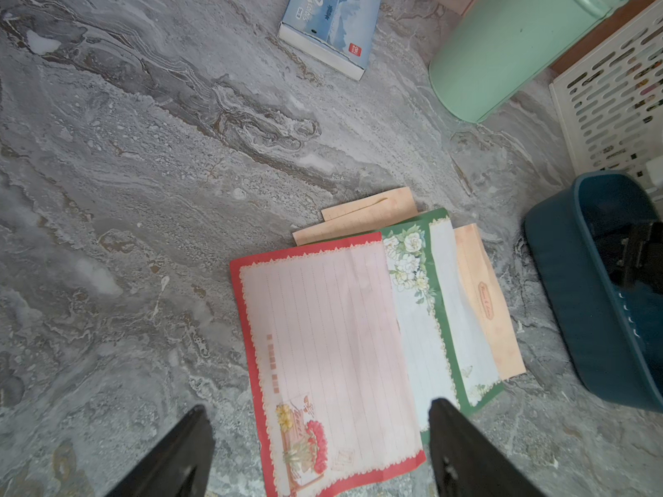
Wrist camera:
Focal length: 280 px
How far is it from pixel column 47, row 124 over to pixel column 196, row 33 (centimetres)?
Roughly 14.6 centimetres
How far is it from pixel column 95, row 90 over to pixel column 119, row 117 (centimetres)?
Roughly 2.7 centimetres
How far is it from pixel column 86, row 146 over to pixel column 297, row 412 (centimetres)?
Roughly 24.2 centimetres
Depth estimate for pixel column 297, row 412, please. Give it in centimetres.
Roughly 20.3 centimetres
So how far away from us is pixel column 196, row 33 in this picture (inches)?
Roughly 10.3 inches
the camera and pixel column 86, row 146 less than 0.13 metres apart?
No
